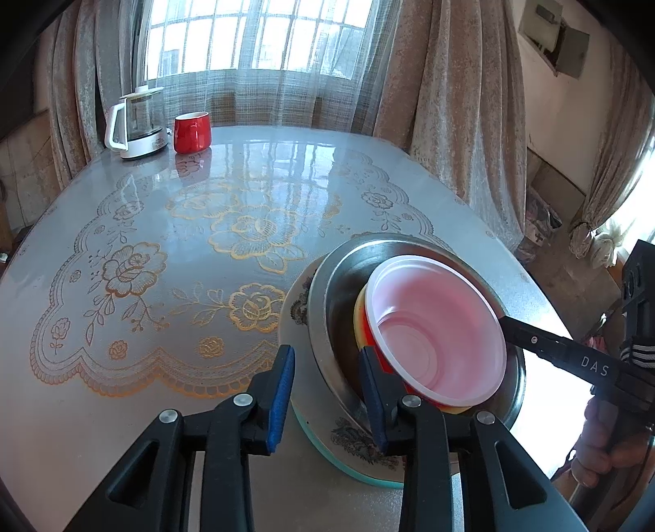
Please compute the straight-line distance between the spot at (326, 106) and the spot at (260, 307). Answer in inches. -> 39.2
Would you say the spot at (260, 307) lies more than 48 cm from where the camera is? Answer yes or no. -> No.
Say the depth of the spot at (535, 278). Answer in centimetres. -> 159.5
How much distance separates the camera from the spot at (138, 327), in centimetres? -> 18.1
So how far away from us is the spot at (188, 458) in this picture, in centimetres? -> 5.9
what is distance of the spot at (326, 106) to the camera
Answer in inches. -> 33.6
